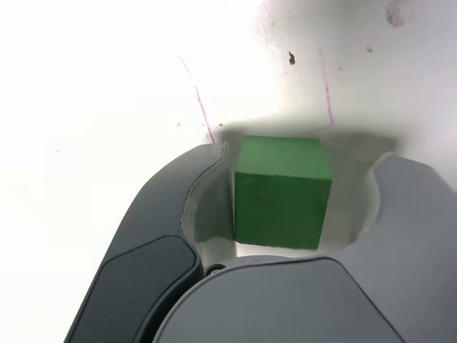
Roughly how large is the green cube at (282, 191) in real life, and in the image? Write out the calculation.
Actual size ≈ 5.2 cm
Edges: (279, 246), (286, 138)
Apparent size = √((286 − 279)² + (246 − 138)²) = 108 px
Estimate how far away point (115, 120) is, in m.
0.152
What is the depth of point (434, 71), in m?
0.118
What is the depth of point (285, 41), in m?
0.121
